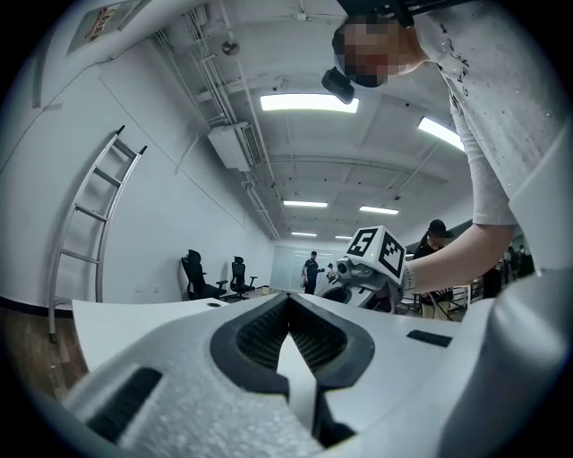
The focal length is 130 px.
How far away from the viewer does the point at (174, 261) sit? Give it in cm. Estimated at 174.2 centimetres.
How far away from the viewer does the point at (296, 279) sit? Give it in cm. Estimated at 595.9 centimetres.
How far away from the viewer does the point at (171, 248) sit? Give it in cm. Estimated at 169.0 centimetres.
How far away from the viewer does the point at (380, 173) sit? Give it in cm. Estimated at 314.8 centimetres.
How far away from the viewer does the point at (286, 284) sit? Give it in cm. Estimated at 597.3 centimetres.
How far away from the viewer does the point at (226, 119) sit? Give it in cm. Estimated at 184.0 centimetres.
